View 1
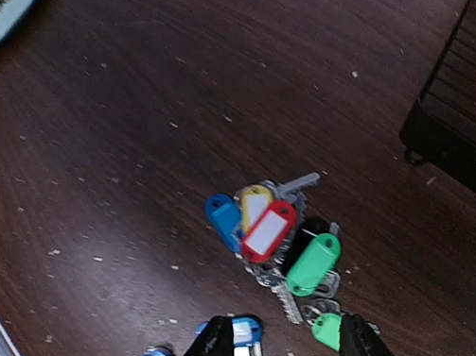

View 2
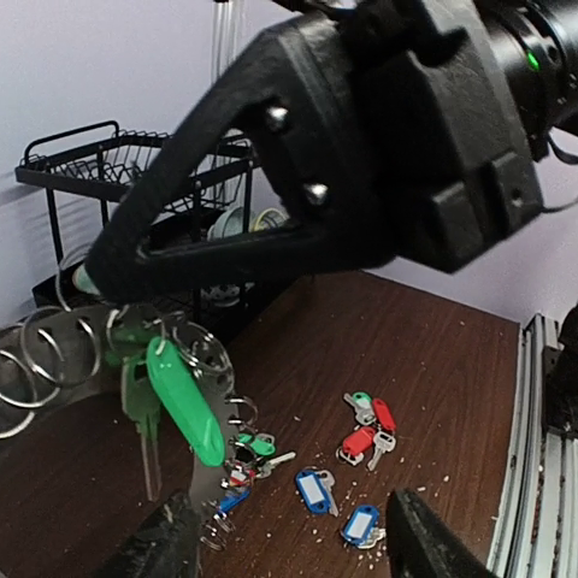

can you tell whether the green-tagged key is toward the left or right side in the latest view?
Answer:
left
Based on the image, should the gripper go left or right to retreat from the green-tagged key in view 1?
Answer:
left
